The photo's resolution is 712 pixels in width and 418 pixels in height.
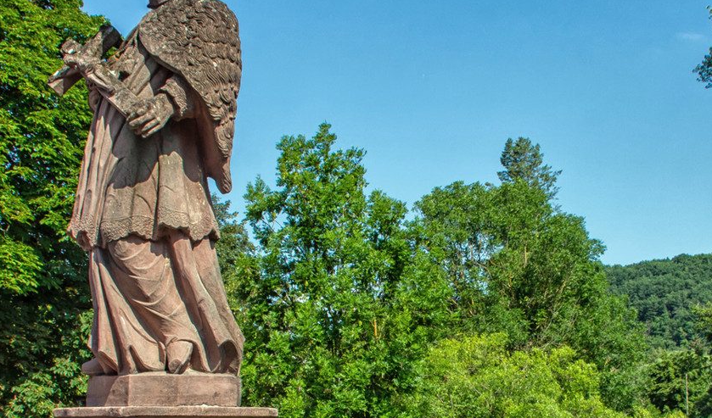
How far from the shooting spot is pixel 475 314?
28959 millimetres

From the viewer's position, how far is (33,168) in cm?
1536

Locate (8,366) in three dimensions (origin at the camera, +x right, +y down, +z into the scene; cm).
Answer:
(-554, 256, 1603)

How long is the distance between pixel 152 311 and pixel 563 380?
17284mm

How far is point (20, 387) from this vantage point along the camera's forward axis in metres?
16.2

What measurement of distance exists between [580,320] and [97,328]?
26585 millimetres

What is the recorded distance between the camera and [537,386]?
17096 millimetres

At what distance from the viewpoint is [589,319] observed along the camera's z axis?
96.9 ft

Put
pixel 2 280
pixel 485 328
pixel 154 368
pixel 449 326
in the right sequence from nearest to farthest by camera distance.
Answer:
pixel 154 368
pixel 2 280
pixel 449 326
pixel 485 328

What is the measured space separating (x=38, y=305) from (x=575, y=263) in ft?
63.4

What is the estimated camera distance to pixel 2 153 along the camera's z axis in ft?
48.0

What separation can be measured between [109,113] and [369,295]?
9464 millimetres

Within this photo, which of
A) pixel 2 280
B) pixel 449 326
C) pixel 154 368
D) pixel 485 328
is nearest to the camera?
pixel 154 368

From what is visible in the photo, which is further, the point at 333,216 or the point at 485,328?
the point at 485,328

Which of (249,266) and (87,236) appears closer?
(87,236)

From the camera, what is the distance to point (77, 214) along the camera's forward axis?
15.5ft

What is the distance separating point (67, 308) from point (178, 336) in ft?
40.7

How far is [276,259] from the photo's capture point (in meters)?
14.4

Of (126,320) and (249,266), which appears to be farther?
(249,266)

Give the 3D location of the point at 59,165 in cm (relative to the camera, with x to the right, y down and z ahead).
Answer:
(-446, -62, 1541)

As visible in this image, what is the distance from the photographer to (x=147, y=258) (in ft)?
14.8

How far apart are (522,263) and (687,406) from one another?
19.0 m

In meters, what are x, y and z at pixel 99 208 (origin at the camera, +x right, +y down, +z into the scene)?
(-1.17, 0.01, 4.64)
